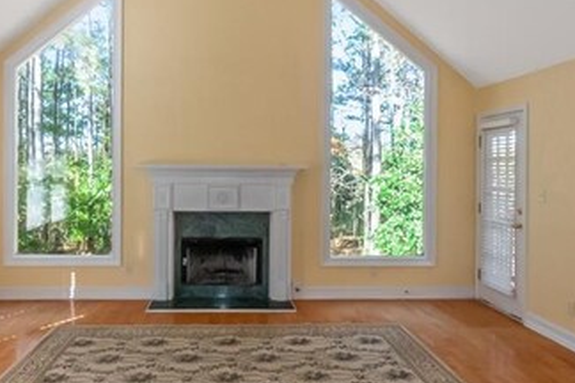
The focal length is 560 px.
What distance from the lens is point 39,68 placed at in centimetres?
554

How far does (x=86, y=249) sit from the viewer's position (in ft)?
18.5

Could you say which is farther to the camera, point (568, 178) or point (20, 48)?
point (20, 48)

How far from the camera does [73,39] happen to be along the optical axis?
219 inches

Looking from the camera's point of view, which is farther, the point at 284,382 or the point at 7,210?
the point at 7,210

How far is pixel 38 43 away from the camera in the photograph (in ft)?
18.0

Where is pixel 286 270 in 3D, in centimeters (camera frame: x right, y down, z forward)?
(-3, 79, 567)

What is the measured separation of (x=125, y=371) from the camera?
3.68 m

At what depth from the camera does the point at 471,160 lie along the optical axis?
607 cm

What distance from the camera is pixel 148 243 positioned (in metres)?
5.62

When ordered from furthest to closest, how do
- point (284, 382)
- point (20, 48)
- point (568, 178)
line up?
point (20, 48) > point (568, 178) > point (284, 382)

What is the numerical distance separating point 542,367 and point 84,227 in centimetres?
425

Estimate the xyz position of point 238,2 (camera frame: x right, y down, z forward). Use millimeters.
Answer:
(-522, -1968, 5692)

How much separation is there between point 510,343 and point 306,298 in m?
1.99

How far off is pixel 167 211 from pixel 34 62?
6.89ft

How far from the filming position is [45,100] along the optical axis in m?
5.55

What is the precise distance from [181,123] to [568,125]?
3.48 meters

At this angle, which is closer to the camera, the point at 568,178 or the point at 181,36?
the point at 568,178

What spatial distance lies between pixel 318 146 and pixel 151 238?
6.48ft

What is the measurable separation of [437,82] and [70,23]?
12.8 feet

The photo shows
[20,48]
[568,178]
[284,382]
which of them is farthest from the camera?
[20,48]

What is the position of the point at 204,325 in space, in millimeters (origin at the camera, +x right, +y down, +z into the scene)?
(-730, 1157, 4807)

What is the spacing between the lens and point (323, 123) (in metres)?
5.85
